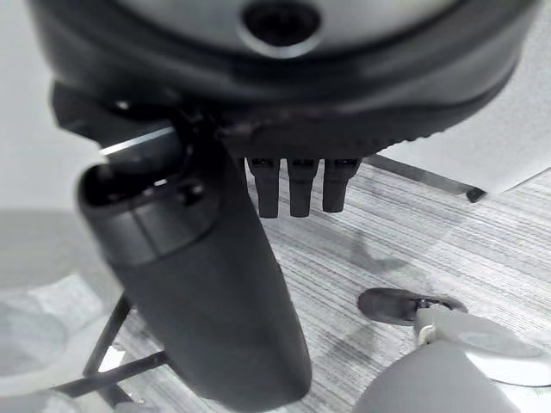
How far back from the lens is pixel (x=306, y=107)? around 0.07 meters
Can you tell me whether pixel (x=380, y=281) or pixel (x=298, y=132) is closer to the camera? pixel (x=298, y=132)
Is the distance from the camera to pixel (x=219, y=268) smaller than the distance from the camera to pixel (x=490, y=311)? yes
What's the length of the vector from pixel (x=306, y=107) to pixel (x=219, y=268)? around 0.05 meters
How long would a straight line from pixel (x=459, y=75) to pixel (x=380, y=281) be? around 0.57 meters
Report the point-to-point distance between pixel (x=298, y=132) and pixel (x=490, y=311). around 0.64 meters
